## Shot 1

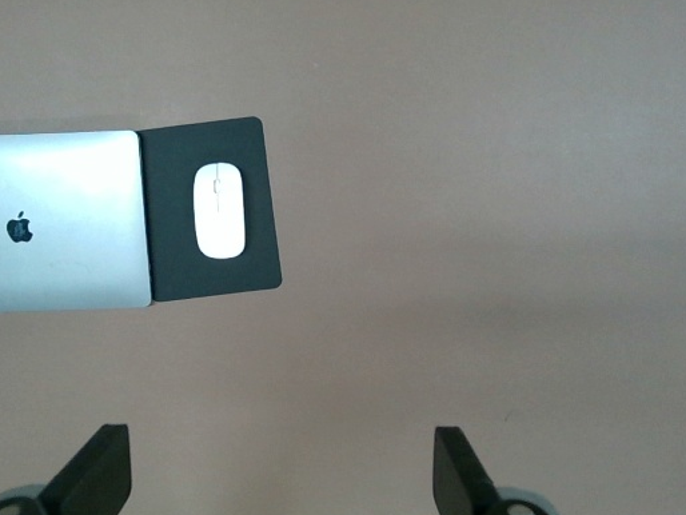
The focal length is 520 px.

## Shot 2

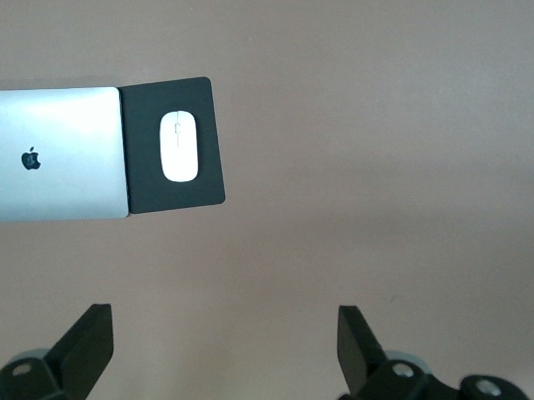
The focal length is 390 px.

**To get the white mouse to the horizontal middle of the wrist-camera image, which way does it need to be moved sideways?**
right

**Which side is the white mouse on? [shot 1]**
left

